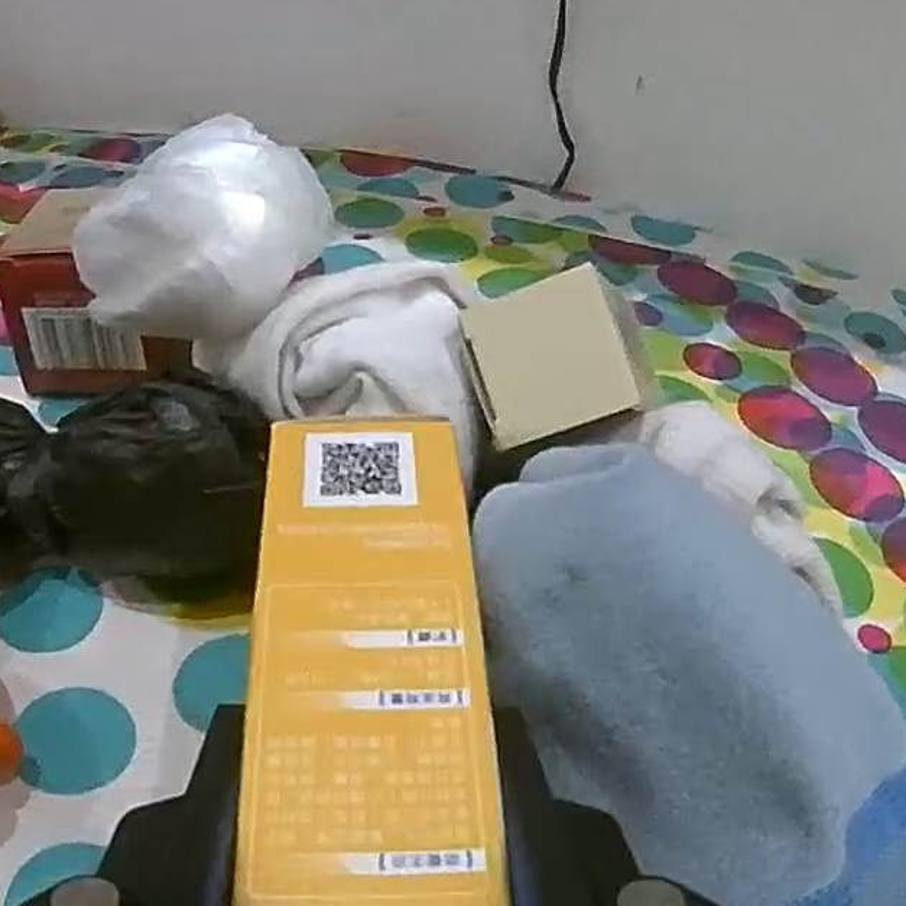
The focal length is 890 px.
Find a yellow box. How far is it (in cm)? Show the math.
Pixel: (367, 697)
Endpoints: (244, 735), (493, 716)
Span in pixels = sqrt((493 - 244)**2 + (735 - 716)**2) = 250 px
Actual span ~ 2.9 cm
Distance from the camera = focal length * actual span / span in pixels = 890 * 2.9 / 250 = 10.3 cm
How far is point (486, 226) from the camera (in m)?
0.304
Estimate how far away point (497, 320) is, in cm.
16.5
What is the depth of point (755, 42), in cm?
26.0
